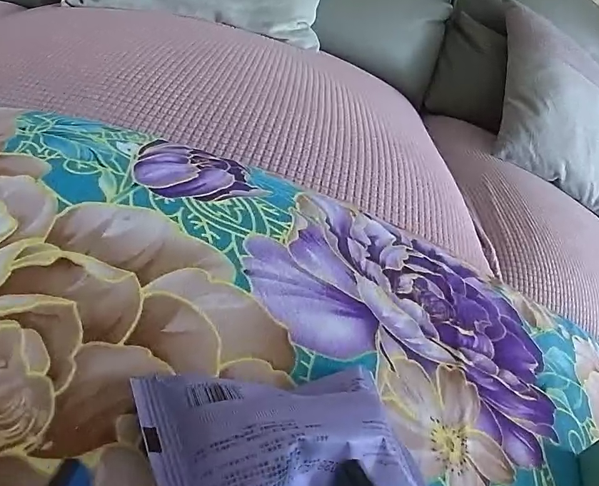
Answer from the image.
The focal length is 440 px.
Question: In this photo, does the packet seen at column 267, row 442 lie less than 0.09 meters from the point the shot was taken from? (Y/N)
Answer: N

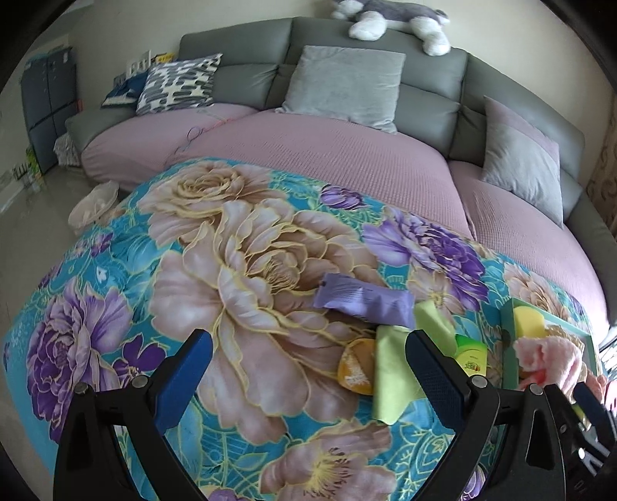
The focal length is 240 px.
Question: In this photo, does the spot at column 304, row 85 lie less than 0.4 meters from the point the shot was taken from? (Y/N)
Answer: N

